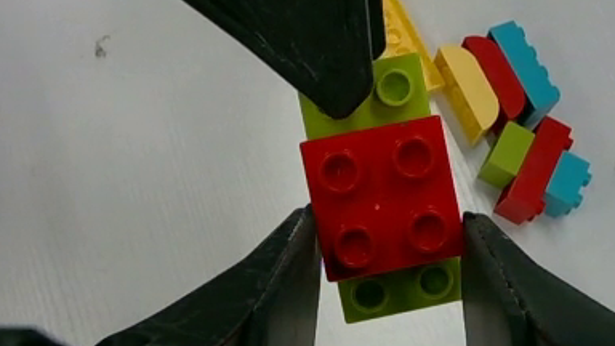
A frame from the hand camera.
Say which is nearer to the lens: the smaller lime brick at pixel (503, 162) or the lime green lego at pixel (397, 100).
a) the lime green lego b) the smaller lime brick
Answer: a
how far the lime green lego at pixel (397, 100) from the red lego at pixel (383, 194)
a) 26.4 centimeters b) 5.8 centimeters c) 12.3 centimeters d) 2.7 centimeters
Answer: d
Verify: width of the red lego at pixel (383, 194) > 4 centimeters?
a) Yes b) No
Answer: b
Quick one: depth of the red lego at pixel (383, 194)?
a) 5.1 centimeters b) 13.5 centimeters c) 22.0 centimeters d) 8.3 centimeters
Answer: b
